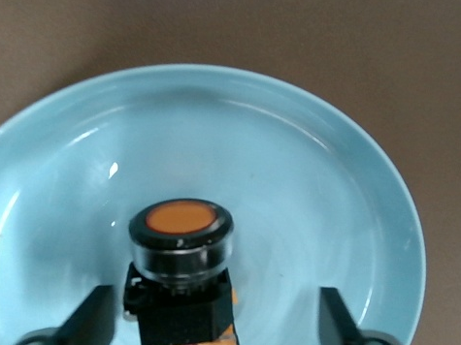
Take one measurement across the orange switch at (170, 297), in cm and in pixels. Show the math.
Actual size ≈ 3.5 cm
Opposite edges: (124, 300), (233, 294)
Size in pixels = √((233 - 124)² + (300 - 294)²) = 109 px
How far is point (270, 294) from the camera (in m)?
0.16
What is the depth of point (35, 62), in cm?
12.6
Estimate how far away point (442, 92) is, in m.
0.15
